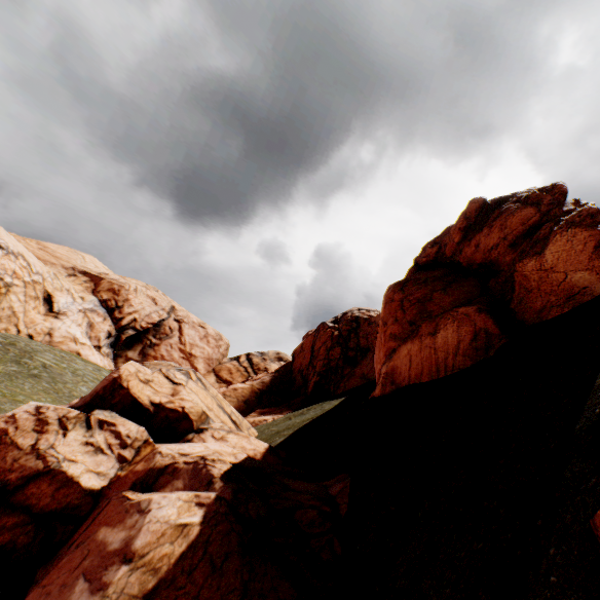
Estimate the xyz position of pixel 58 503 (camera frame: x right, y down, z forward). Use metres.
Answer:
(-7.70, 6.51, 10.52)

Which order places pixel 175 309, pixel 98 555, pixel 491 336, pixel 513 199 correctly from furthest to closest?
pixel 175 309, pixel 513 199, pixel 491 336, pixel 98 555

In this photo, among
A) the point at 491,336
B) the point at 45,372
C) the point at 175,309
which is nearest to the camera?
the point at 491,336

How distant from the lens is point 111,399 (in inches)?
593

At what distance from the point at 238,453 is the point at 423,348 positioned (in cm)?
898

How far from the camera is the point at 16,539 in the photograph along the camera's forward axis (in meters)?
10.2

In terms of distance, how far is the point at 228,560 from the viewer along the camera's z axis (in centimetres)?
716

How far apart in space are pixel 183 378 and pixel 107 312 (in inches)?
1593

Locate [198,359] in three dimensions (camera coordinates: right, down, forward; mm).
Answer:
(-19323, 11387, 63081)

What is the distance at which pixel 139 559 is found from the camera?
6.92 m

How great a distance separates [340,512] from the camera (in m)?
9.01

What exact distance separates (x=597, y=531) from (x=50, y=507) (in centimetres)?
1375

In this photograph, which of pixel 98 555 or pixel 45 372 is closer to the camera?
pixel 98 555

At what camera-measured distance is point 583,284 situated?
10263 mm

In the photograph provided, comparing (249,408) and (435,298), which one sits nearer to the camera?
(435,298)

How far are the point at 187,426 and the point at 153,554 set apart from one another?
945cm

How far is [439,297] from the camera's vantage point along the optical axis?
15906mm

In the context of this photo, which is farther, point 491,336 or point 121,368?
point 121,368

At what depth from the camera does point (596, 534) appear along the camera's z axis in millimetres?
3661

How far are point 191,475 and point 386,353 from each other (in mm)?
11205

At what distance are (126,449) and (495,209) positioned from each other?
19136mm

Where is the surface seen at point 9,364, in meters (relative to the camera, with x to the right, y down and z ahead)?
(-23.50, 5.24, 26.91)

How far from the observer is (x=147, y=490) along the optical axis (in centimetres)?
1037
